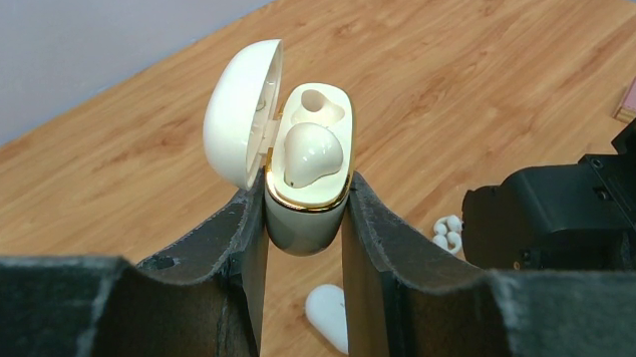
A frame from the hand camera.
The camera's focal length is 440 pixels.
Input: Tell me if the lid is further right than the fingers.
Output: Nope.
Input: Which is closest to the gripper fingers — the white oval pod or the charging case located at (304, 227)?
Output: charging case
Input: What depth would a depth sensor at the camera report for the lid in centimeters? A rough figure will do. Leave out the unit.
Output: 10
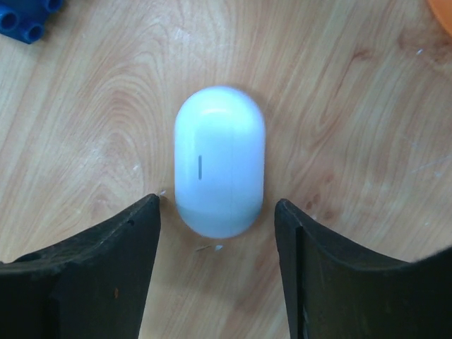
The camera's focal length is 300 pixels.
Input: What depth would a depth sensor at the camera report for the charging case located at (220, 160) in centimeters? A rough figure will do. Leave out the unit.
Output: 13
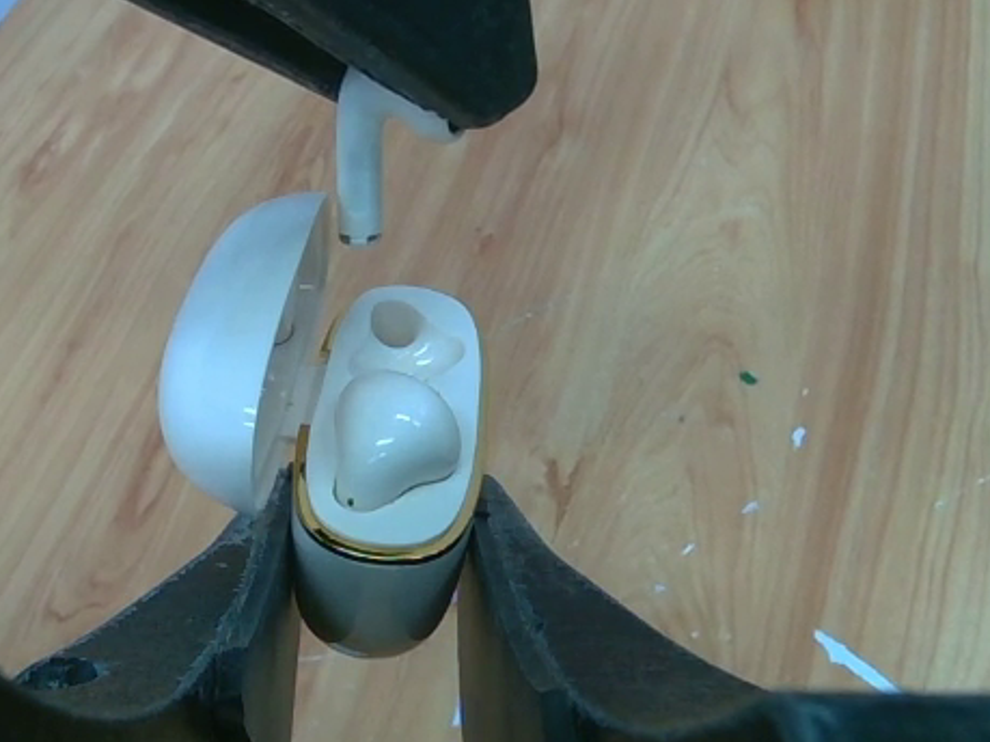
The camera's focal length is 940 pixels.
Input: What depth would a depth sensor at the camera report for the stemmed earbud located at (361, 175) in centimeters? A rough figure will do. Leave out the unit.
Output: 13
